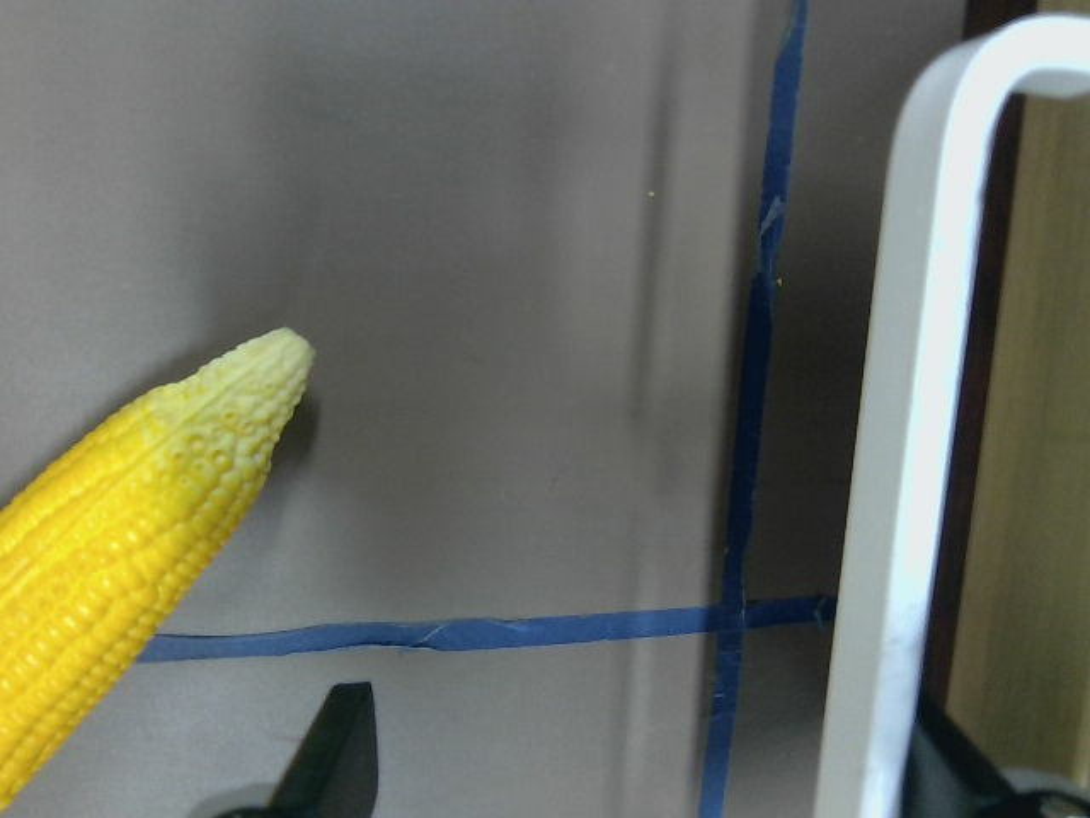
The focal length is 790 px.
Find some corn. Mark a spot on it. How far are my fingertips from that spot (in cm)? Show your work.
Where the fingertips would meet: at (610, 694), depth ~ 16.0 cm
Corn: at (111, 535), depth ~ 18.7 cm
Ahead = object depth - fingertip depth = 18.7 - 16.0 = 2.7 cm
Right of the fingertips ~ -11.6 cm
Down from the fingertips ~ -2.8 cm
Straight-line distance = sqrt(ahead**2 + right**2 + down**2) = sqrt(2.7**2 + (-11.6)**2 + (-2.8)**2) = 12.2 cm
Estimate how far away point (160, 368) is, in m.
0.225
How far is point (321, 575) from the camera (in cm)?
24.6
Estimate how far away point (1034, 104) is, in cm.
18.4
